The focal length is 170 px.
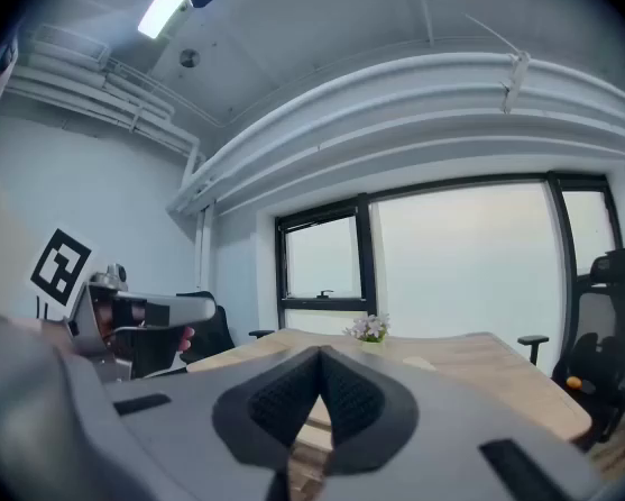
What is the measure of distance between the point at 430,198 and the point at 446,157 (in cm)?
37.6

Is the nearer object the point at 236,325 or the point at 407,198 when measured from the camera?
the point at 407,198

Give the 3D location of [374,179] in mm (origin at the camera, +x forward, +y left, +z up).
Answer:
(1132, -439, 516)

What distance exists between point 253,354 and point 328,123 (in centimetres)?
137.4

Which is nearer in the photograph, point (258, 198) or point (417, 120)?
point (417, 120)

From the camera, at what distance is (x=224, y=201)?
1792 mm

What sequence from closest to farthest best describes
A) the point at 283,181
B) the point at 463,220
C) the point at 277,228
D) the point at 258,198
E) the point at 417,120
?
the point at 417,120 < the point at 463,220 < the point at 283,181 < the point at 258,198 < the point at 277,228

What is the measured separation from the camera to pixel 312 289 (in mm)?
1578

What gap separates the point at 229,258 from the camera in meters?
1.71

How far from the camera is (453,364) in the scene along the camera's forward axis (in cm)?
45.6

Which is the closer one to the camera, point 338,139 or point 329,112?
point 329,112

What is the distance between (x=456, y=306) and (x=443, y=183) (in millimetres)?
924

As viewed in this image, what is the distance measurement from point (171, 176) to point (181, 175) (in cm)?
15.1

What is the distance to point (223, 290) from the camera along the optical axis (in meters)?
1.71

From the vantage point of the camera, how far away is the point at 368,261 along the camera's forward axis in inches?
49.22

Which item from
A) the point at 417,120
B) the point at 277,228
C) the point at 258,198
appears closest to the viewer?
the point at 417,120

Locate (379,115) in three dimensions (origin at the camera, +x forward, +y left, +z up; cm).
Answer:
(78.7, -37.5, 77.4)

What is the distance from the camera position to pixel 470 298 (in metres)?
0.92

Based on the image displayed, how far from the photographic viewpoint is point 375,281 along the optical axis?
1210 millimetres

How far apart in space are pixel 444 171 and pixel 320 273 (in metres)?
1.30

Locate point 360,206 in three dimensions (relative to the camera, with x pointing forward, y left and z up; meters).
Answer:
(1.346, -0.395, 0.368)

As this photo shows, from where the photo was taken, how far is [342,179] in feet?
3.86

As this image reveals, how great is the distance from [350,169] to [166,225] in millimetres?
2100
